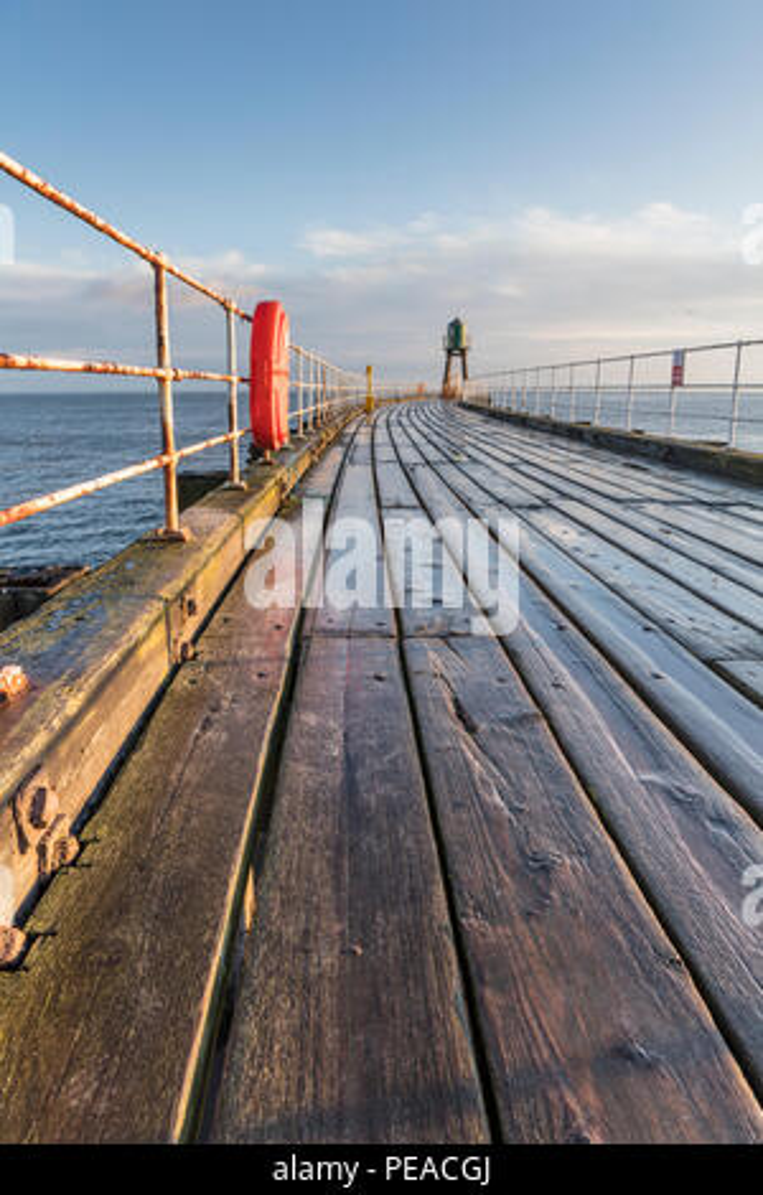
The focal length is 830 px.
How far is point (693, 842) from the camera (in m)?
1.695
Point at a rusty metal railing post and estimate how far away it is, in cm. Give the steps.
Pixel: (166, 405)
Opposite edges: (158, 263), (174, 537)
Span in the image = √((174 - 158)² + (537 - 263)²) = 274 px
True span ≈ 91.5 cm
Depth = focal length × true span / span in the image = 830 × 91.5 / 274 = 277.2 cm
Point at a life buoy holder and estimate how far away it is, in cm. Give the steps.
Pixel: (270, 377)
Opposite edges: (270, 303), (270, 451)
Span in the image = 451 - 303 = 148 px
True span ≈ 83.6 cm
Depth = focal length × true span / span in the image = 830 × 83.6 / 148 = 468.8 cm
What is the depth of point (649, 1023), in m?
1.395
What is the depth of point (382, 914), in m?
1.541
